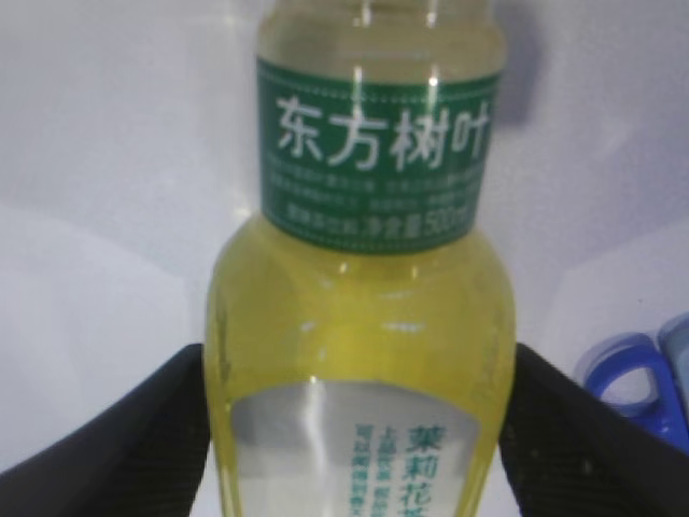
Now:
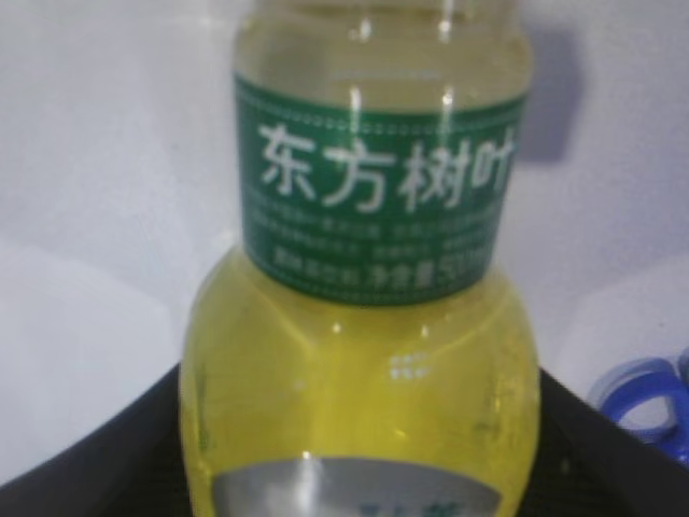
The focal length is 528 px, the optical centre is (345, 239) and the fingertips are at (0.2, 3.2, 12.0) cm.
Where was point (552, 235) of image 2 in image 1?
[533, 213]
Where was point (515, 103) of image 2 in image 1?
[488, 81]
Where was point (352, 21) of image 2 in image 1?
[355, 10]
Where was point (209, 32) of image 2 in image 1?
[234, 31]
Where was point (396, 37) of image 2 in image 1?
[391, 24]
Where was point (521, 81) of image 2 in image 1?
[494, 63]
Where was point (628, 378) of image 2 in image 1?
[610, 353]
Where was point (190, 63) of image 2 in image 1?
[216, 57]
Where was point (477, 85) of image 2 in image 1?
[456, 64]
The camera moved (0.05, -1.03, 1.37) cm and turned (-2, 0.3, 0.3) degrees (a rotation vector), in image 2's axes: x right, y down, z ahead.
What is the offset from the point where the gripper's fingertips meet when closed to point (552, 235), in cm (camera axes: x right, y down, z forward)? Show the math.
Same point in image 1: (533, 213)
Lens distortion: small
Without the rotation = (533, 213) rotated by (2, -0.3, -0.3) degrees = (530, 194)
Parallax in y = 194 - 235 = -41 px
Pixels from centre = 194 - 239 = -45 px
Depth = (focal length * move down - pixels from centre * move ahead) / parallax = (528 * (-1.03) - (-45) * 1.37) / (-41) = (-543.84 - (-61.65)) / (-41) = -482.19 / (-41) = 11.8 cm
Right of the camera = (x - centre x) * depth / focal length = (552 - 345) * 11.8 / 528 = 4.6 cm
Down from the camera = (y - centre y) * depth / focal length = (235 - 239) * 11.8 / 528 = -0.1 cm
Offset = (right, down, depth) - fingertips = (4.6, -0.1, 11.8) - (0.2, 3.2, 12.0) = (4.4, -3.3, -0.2) cm
Between the fingers? no
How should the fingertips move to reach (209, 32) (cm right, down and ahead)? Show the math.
Same point in image 1: (234, 31)
Lens distortion: small
Without the rotation = (234, 31) rotated by (2, -0.3, -0.3) degrees = (228, 10)
Parallax in y = 10 - 32 = -22 px
Pixels from centre = 10 - 239 = -229 px
Depth = (focal length * move down - pixels from centre * move ahead) / parallax = (528 * (-1.03) - (-229) * 1.37) / (-22) = (-543.84 - (-313.73)) / (-22) = -230.11 / (-22) = 10.5 cm
Right of the camera = (x - centre x) * depth / focal length = (209 - 345) * 10.5 / 528 = -2.7 cm
Down from the camera = (y - centre y) * depth / focal length = (32 - 239) * 10.5 / 528 = -4.1 cm
Offset = (right, down, depth) - fingertips = (-2.7, -4.1, 10.5) - (0.2, 3.2, 12.0) = (-2.9, -7.3, -1.5) cm
Between the fingers? no
